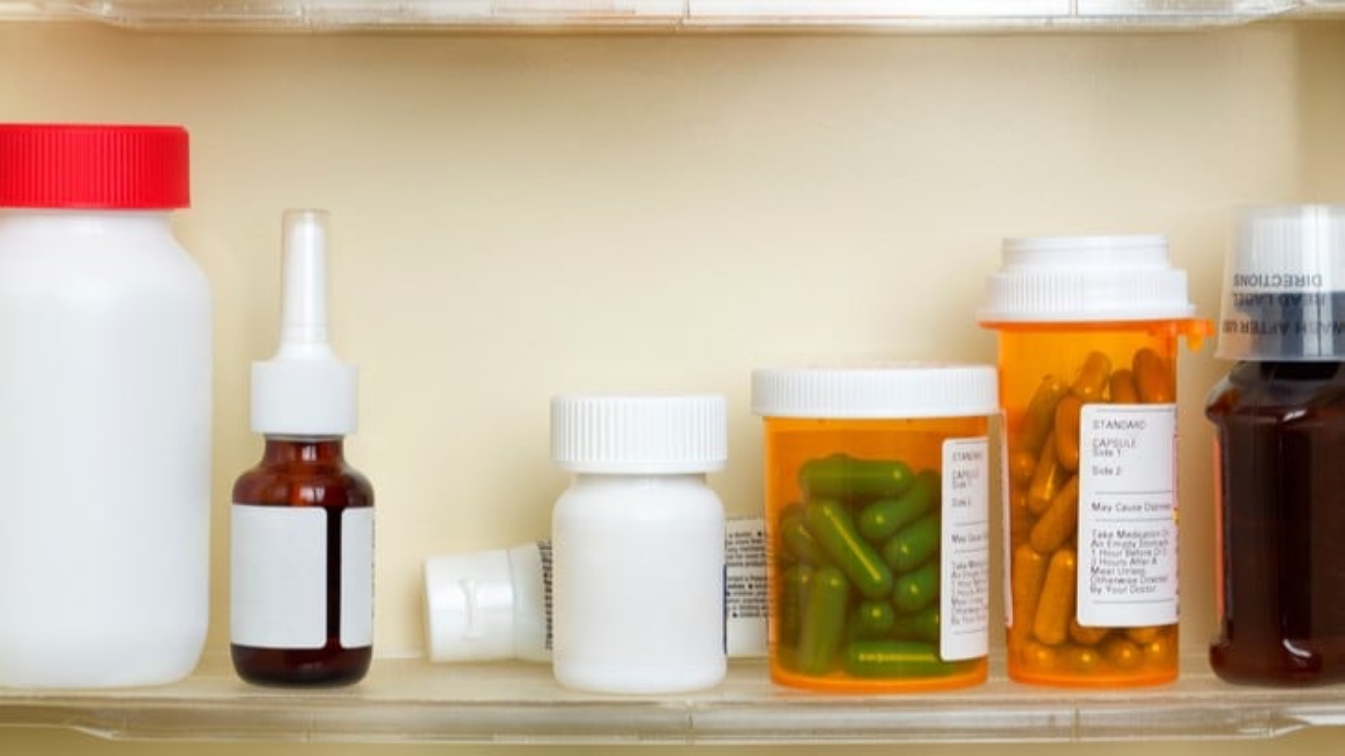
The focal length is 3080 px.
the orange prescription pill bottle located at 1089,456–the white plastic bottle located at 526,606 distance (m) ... 0.132
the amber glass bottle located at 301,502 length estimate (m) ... 0.102
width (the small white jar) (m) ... 0.037
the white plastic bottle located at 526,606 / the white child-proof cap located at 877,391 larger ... white plastic bottle
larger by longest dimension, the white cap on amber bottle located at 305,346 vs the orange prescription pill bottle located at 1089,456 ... orange prescription pill bottle
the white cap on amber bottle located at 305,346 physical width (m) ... 0.022
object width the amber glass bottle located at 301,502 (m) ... 0.030
